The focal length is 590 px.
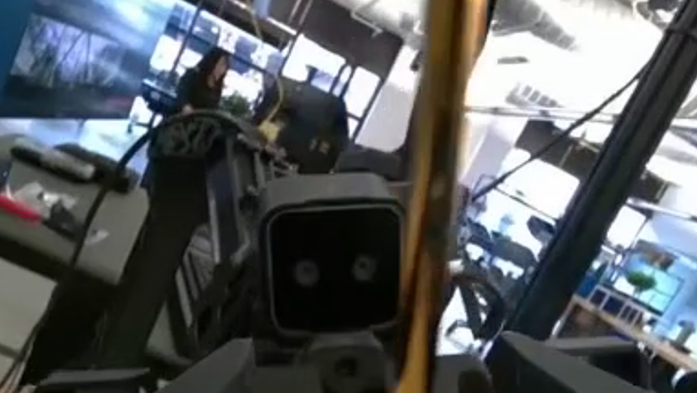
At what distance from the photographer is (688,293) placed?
481.3cm

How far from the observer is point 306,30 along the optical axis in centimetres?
480.0

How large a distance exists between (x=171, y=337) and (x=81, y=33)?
1.823 feet

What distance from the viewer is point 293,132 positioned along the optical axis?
3.53 m

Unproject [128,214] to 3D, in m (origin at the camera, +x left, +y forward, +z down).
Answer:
(0.426, 1.127, 0.035)

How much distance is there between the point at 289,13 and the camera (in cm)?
478.1

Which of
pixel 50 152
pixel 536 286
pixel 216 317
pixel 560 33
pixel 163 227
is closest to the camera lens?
pixel 216 317

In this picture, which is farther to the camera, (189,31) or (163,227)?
(189,31)

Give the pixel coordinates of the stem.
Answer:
(430, 192)

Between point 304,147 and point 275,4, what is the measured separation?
5.772 feet

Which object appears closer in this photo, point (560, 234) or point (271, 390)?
point (271, 390)

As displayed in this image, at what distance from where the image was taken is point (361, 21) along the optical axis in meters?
4.77

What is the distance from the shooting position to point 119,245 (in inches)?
36.92

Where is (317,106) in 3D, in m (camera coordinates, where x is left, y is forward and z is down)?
(0.190, 3.600, -0.528)

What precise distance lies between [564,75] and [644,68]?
437.0cm

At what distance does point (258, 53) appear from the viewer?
15.471ft

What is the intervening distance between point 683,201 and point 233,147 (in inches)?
205.27

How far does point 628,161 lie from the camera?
0.56m
